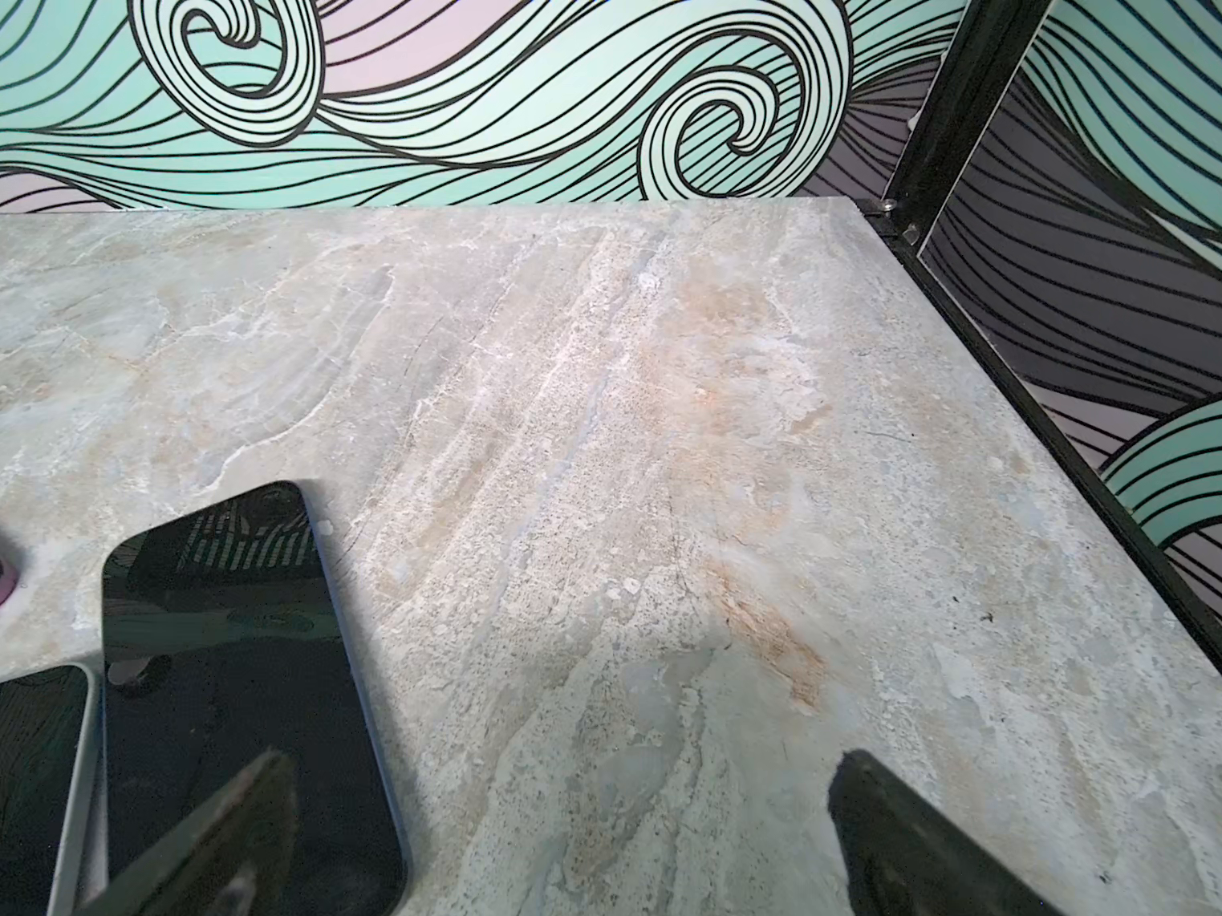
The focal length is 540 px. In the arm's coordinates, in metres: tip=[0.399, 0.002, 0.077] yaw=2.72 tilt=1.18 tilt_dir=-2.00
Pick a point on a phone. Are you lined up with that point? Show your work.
Phone: at (223, 633)
Going straight down, the gripper lands at: (544, 854)
Gap right in the picture ≈ -0.108 m
Gap up in the picture ≈ 0.057 m
Picture right, in the arm's axes = (cos(yaw), sin(yaw)) = (cos(2.72), sin(2.72)) = (-0.912, 0.409)
Picture up, in the arm's axes = (-sin(yaw), cos(yaw)) = (-0.409, -0.912)
Move = gap right × picture right + gap up × picture up = -0.108 × (-0.912, 0.409) + 0.057 × (-0.409, -0.912) = (0.075, -0.096) m
Target = tip + move = (0.399, 0.002) + (0.075, -0.096) = (0.474, -0.094) m
Length of the move = √(0.075² + (-0.096)²) = 0.122 m
Lined up (within 0.02 m)? 0.122 ≥ 0.02, so no
